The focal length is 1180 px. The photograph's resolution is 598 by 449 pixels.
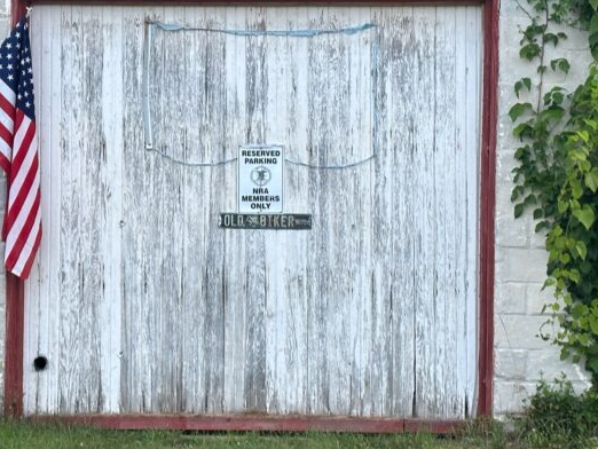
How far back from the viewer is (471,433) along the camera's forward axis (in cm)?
756

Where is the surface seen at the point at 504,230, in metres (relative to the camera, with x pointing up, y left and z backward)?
(-0.04, -1.31, -7.59)

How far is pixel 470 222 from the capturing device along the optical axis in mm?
7776

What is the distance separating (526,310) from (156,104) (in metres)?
2.75

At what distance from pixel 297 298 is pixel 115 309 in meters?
1.21

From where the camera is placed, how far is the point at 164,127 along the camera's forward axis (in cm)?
782

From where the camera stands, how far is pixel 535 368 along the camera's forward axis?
757cm

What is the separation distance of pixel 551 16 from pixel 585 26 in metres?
0.22

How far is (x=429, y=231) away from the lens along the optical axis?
25.6 ft

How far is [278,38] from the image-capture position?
7812mm

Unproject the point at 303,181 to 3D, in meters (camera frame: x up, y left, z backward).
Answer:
(0.29, -0.03, -7.82)

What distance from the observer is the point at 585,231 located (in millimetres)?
7373

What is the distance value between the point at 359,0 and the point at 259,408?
276 centimetres

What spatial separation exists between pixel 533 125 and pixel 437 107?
0.67 metres

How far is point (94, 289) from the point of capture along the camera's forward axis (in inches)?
307

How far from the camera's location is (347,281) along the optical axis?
7.82 metres

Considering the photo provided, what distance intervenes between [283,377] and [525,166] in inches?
81.9

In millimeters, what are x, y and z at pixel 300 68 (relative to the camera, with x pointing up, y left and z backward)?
(1039, -11, -7820)
